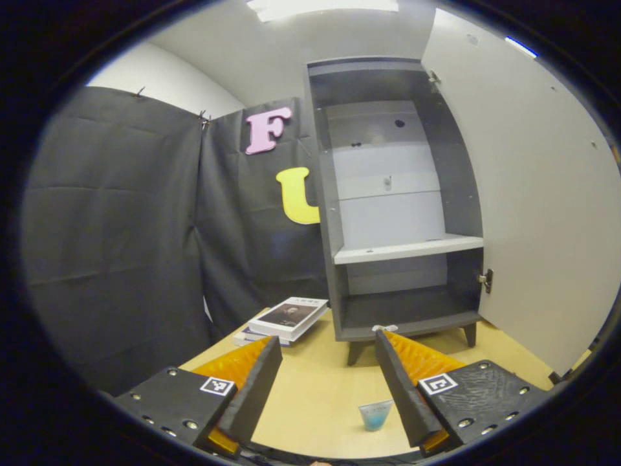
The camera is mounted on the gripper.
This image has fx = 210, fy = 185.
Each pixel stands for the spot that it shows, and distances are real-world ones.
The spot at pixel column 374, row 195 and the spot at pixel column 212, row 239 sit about 0.841 meters from each other.
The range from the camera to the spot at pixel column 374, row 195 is 0.685 meters.
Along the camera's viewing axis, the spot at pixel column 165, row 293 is 0.757 meters out.
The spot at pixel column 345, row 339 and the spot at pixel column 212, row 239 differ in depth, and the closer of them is the spot at pixel column 345, row 339.
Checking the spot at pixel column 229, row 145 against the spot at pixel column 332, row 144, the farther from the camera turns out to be the spot at pixel column 229, row 145.
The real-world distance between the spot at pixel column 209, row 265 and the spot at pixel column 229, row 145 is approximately 0.803 meters.
